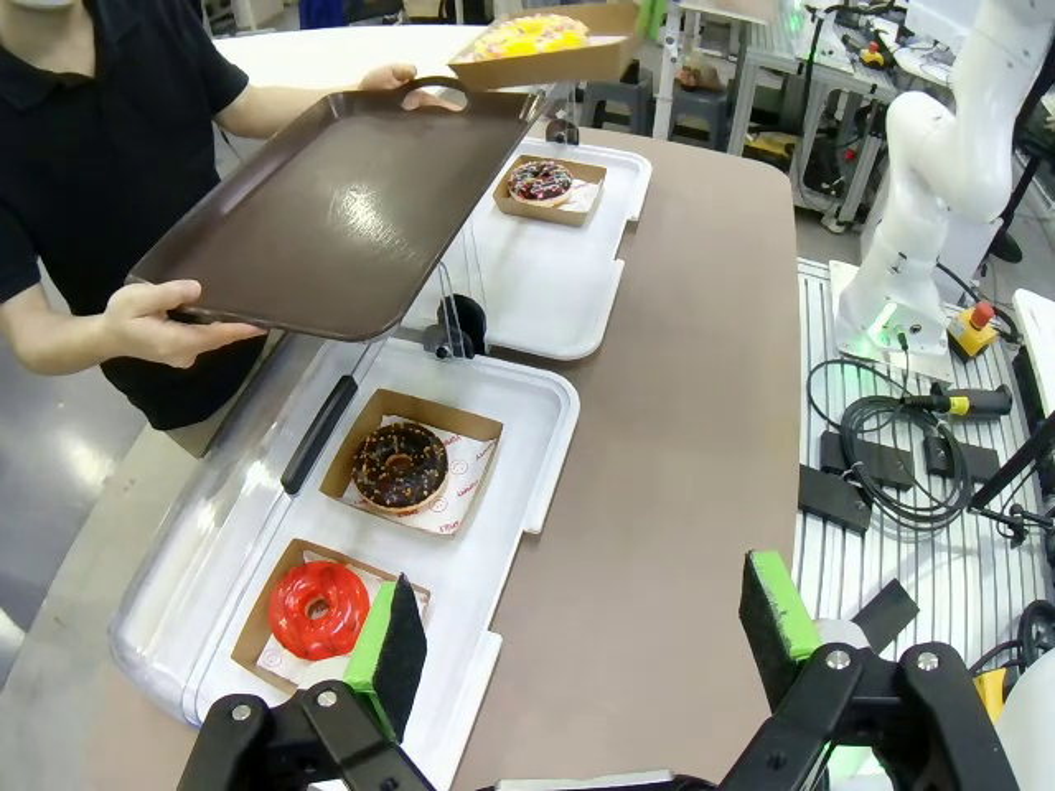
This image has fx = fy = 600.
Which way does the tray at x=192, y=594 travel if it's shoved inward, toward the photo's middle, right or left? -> right
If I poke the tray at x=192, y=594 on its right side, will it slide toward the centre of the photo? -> no
